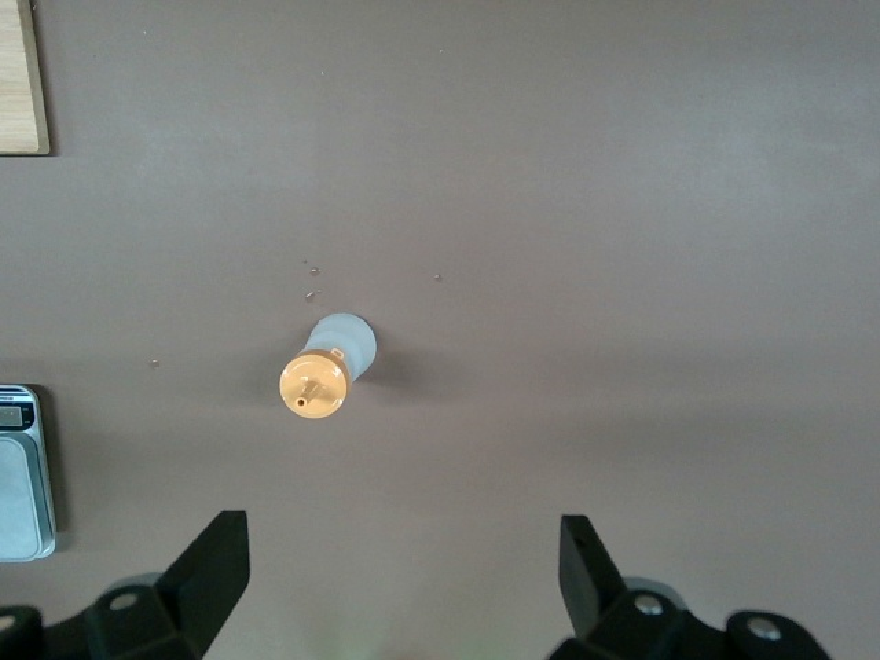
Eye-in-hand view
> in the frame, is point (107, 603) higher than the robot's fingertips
No.
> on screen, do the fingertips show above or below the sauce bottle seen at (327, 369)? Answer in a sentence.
The fingertips appear below the sauce bottle seen at (327, 369) in the camera image.
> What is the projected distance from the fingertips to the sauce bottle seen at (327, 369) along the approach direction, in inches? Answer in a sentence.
The sauce bottle seen at (327, 369) lies ahead of the gripper tips, along the gripper axis, by 9.6 inches.
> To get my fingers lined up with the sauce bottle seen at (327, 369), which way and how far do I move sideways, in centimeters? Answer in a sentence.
With respect to the gripper tips, the lateral displacement of the sauce bottle seen at (327, 369) is 7.5 centimeters left.
